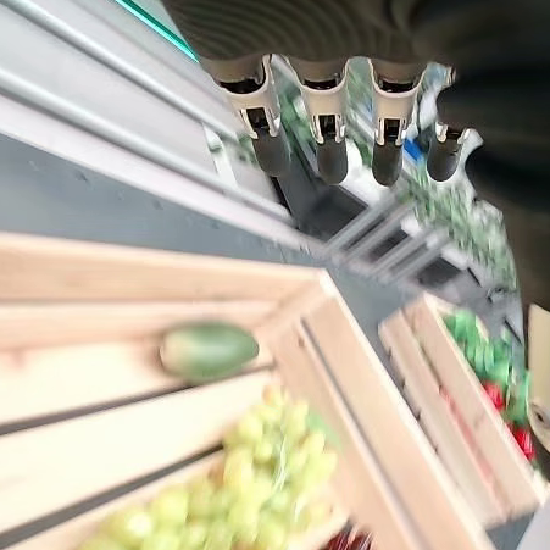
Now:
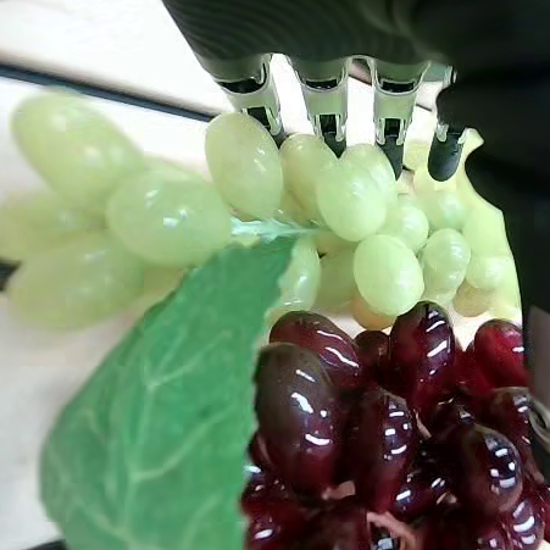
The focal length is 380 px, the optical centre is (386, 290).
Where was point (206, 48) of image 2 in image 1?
on the gripper
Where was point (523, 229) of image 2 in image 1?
on the gripper
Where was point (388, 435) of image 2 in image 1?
out of view
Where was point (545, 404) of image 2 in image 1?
on the gripper
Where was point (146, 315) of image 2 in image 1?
out of view
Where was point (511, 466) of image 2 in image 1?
out of view
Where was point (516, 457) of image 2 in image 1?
out of view
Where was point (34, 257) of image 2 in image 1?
out of view
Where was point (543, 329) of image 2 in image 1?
on the gripper
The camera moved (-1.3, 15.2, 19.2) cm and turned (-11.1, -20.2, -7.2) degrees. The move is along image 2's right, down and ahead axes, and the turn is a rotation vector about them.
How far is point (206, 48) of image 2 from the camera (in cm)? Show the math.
Match in image 1: it moves with the camera, so can't triangulate
Depth by eye ≈ 8.5 cm
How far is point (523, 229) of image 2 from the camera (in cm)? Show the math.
Match in image 1: it moves with the camera, so can't triangulate
Depth by eye ≈ 6.2 cm
